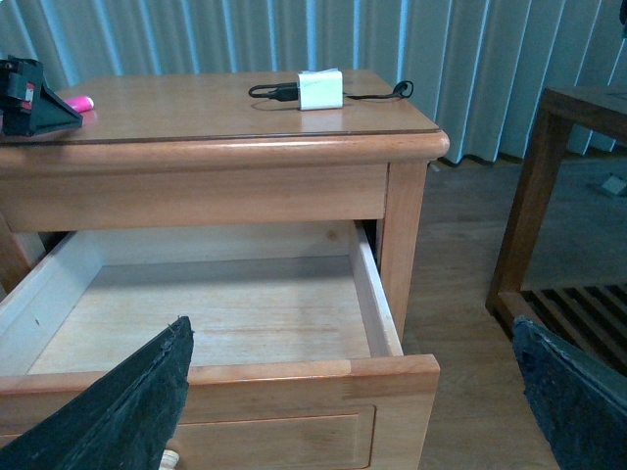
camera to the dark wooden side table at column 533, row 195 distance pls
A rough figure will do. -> Roughly 73 cm.
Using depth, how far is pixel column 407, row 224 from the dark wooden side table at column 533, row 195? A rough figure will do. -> Roughly 46 cm.
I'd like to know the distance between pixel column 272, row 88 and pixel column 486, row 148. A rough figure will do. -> Roughly 143 cm.
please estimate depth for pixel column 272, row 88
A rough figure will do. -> Roughly 50 cm.
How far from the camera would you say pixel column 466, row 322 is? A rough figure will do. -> Roughly 85 cm.
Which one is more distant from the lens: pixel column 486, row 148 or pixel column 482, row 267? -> Pixel column 486, row 148.
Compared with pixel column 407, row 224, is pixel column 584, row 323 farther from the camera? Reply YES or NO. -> YES.
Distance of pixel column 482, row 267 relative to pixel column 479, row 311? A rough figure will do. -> Roughly 18 cm.
